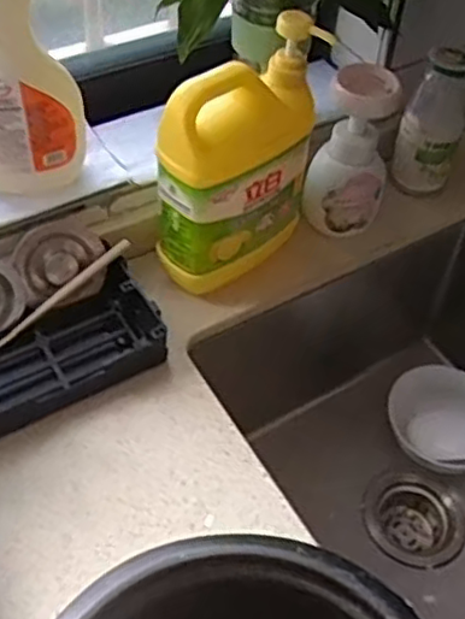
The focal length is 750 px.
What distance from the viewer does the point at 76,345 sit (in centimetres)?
66.6

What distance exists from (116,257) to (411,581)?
0.442m

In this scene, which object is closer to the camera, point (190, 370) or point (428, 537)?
point (190, 370)

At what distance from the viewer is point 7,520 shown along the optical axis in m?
0.568

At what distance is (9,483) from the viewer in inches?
23.06

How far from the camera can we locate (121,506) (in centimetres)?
58.7

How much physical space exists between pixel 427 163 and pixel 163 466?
424 mm

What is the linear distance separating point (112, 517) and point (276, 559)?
0.576 ft

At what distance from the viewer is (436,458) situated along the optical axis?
0.808m

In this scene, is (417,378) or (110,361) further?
(417,378)

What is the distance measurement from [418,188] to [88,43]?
421mm

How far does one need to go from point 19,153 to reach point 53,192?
2.11 inches

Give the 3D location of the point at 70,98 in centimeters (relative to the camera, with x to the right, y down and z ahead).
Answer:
(-14.4, -18.7, 64.2)

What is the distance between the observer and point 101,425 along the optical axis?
630 mm

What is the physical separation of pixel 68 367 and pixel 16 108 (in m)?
0.225

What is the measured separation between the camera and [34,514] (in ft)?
1.885

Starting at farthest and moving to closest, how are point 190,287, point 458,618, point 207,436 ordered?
1. point 458,618
2. point 190,287
3. point 207,436

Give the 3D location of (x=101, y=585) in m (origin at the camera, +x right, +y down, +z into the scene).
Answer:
(-0.074, 0.155, 0.444)

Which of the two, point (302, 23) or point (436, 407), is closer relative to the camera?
point (302, 23)

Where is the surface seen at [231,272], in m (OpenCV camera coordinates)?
(-0.001, -0.035, 0.698)

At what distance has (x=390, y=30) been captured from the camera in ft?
2.265

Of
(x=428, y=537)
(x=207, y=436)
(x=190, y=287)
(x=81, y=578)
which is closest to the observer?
(x=81, y=578)

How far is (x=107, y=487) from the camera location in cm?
59.7
